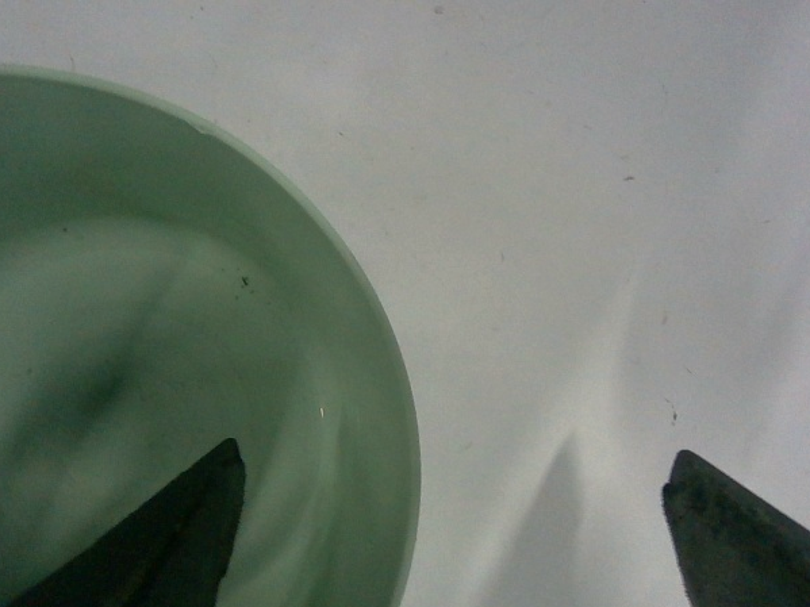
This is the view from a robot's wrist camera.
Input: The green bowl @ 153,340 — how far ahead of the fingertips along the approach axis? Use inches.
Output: 1.0
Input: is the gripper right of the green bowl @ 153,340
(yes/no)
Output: yes
